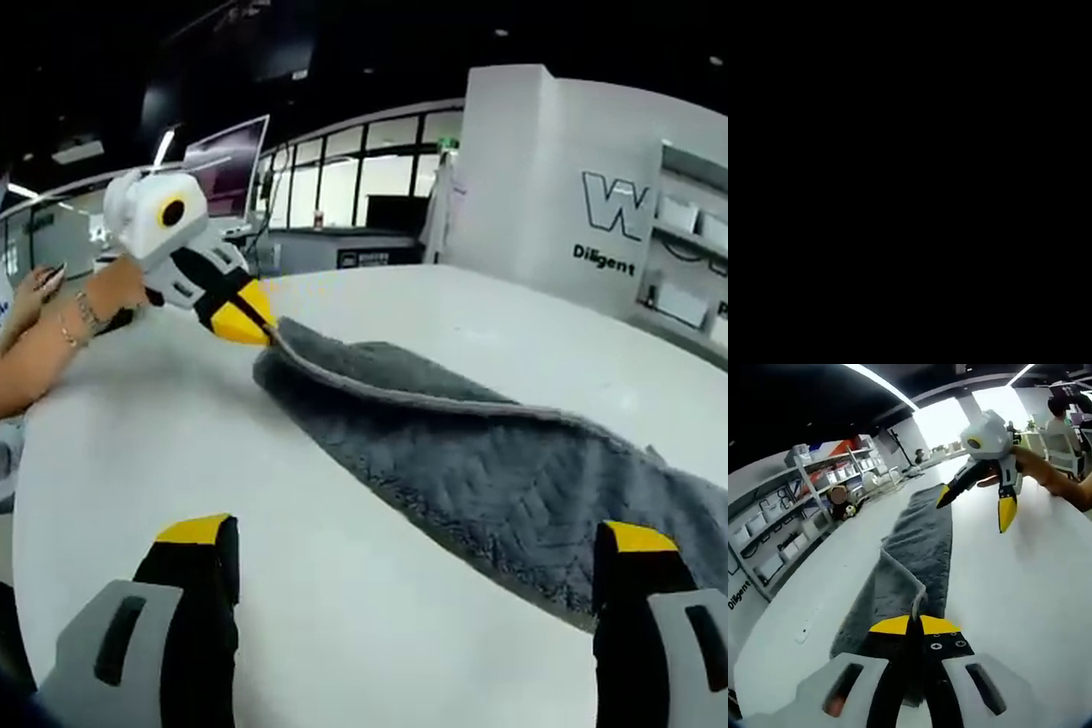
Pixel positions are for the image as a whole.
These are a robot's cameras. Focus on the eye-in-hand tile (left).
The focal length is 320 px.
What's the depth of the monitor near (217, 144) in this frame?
22.1 inches
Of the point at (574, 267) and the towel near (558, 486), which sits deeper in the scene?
the point at (574, 267)
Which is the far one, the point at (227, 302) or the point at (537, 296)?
the point at (537, 296)
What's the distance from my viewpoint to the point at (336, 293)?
24.7 inches
